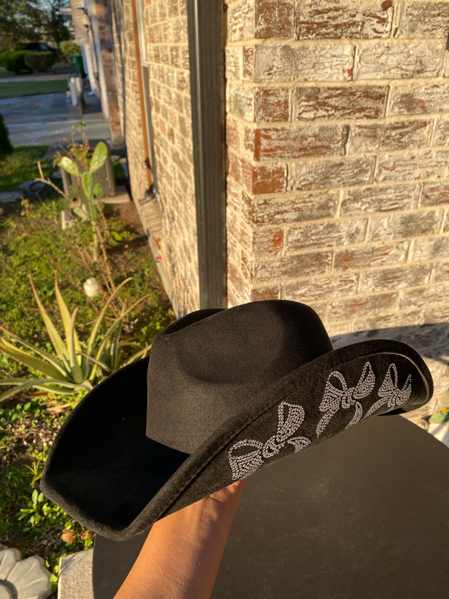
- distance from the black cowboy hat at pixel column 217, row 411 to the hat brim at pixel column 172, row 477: 80 mm
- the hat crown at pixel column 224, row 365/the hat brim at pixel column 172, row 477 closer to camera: the hat brim
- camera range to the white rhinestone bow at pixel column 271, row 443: 488 mm
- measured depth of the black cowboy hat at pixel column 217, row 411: 535 mm
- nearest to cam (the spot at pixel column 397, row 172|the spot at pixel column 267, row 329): the spot at pixel column 267, row 329
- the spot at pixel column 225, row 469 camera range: 488 mm
